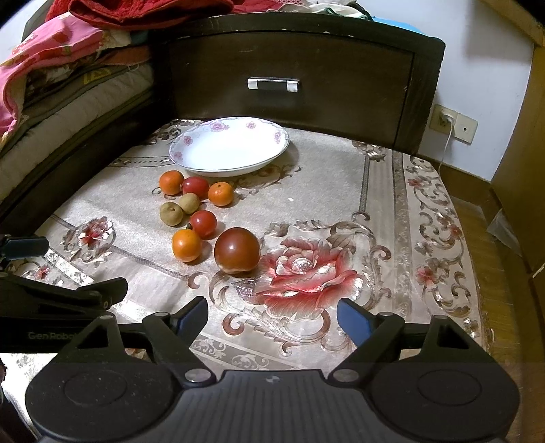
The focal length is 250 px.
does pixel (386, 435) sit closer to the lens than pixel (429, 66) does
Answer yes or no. yes
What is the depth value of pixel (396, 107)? 34.6 cm
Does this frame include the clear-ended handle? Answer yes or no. no
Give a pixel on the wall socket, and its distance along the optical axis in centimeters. (453, 124), 60.7 cm
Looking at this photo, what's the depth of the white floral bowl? 39.4 cm
